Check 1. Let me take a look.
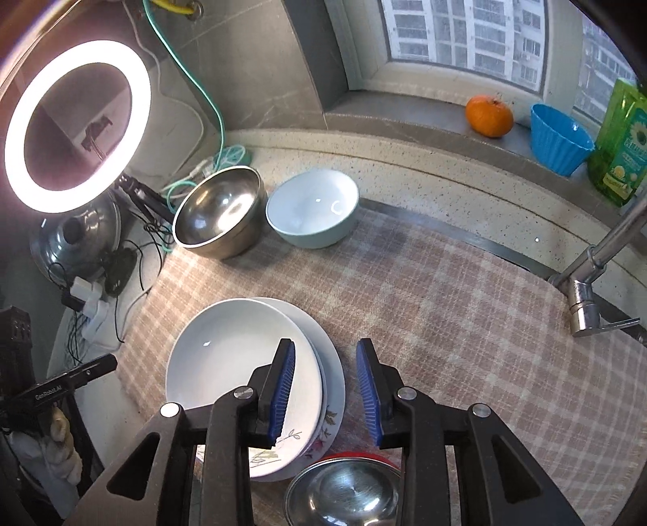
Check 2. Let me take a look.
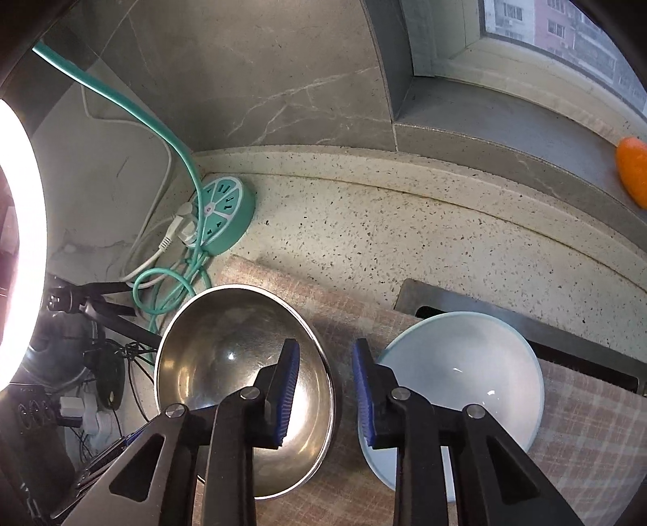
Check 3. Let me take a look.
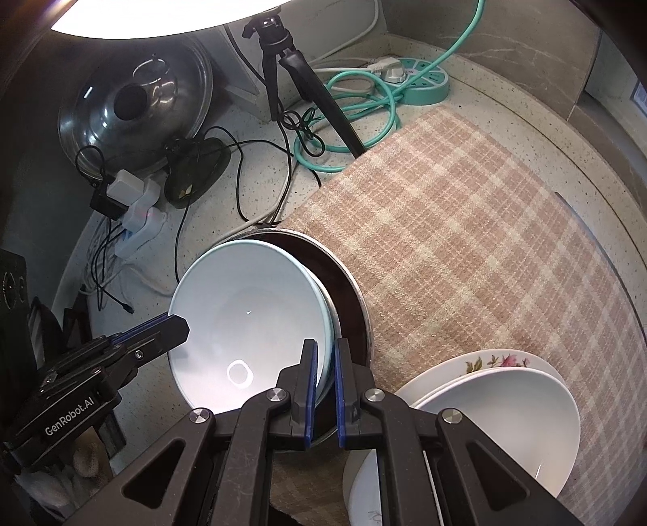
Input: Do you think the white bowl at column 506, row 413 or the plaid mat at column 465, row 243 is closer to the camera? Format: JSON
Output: {"answer": "white bowl"}
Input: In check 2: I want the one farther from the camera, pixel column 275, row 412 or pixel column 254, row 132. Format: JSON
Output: {"answer": "pixel column 254, row 132"}
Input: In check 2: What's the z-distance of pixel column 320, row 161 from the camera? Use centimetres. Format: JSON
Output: {"answer_cm": 26.6}
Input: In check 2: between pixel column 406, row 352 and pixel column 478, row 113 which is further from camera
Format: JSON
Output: {"answer": "pixel column 478, row 113"}
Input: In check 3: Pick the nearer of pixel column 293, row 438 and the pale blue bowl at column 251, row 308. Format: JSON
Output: {"answer": "pixel column 293, row 438"}
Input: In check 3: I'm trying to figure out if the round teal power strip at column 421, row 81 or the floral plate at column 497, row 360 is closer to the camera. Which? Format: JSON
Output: {"answer": "floral plate"}
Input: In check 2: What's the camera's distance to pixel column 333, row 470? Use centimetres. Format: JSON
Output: {"answer_cm": 15.8}
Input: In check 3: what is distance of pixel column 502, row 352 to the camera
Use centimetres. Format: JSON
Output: {"answer_cm": 14.1}
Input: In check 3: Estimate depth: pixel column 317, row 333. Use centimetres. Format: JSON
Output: {"answer_cm": 13.2}
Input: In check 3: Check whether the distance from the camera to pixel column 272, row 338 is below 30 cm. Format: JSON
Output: {"answer": true}
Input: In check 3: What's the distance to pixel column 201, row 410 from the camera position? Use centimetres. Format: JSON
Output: {"answer_cm": 6.6}
